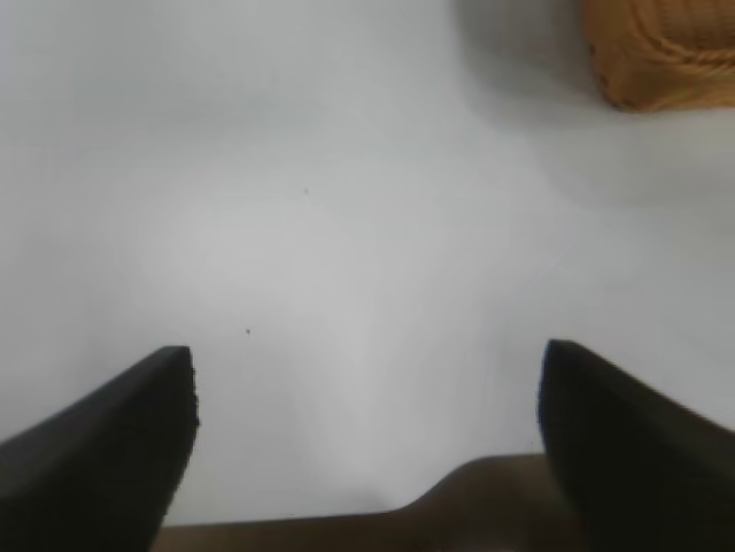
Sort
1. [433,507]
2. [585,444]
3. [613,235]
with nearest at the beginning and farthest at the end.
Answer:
[585,444], [433,507], [613,235]

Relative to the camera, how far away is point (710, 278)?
1.124 ft

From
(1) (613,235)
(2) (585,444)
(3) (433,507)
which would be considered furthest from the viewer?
(1) (613,235)

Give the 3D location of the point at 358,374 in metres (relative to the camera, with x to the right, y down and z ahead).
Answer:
(-0.008, 0.060, 0.311)

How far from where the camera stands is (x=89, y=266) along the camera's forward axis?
326mm

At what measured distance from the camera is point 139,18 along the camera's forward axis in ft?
1.278

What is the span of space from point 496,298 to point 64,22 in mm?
324

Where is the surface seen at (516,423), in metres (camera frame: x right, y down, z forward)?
(0.073, 0.084, 0.307)

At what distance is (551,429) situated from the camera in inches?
4.67

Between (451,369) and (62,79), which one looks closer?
(451,369)

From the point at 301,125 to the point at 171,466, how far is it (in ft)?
0.926

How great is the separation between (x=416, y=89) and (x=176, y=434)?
31.1 cm

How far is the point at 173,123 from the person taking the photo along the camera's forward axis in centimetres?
36.2

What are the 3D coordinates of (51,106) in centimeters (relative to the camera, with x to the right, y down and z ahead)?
(-19.6, -9.3, 36.2)

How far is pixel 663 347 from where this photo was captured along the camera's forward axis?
328mm

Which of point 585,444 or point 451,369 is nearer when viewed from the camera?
point 585,444

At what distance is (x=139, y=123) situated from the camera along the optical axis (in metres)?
0.361

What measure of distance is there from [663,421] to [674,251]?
0.294 metres

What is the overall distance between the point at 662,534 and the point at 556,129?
12.83 inches

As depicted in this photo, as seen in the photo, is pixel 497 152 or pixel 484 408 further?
pixel 497 152

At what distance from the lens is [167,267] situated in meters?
0.328

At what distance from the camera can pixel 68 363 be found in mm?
309

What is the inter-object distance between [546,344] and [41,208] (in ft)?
0.953
